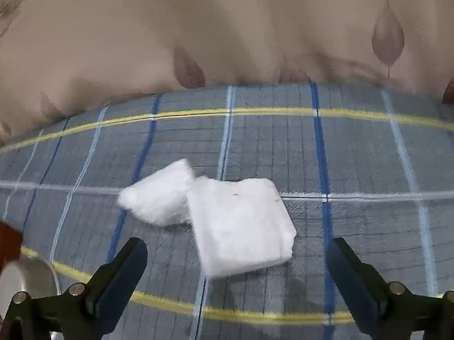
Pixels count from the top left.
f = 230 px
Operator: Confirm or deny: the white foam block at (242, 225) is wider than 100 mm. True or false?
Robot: false
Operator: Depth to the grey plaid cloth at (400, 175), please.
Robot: 19.7 cm
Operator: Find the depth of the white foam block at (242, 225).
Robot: 14.7 cm
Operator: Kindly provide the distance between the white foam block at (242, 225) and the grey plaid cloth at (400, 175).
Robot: 17.6 cm
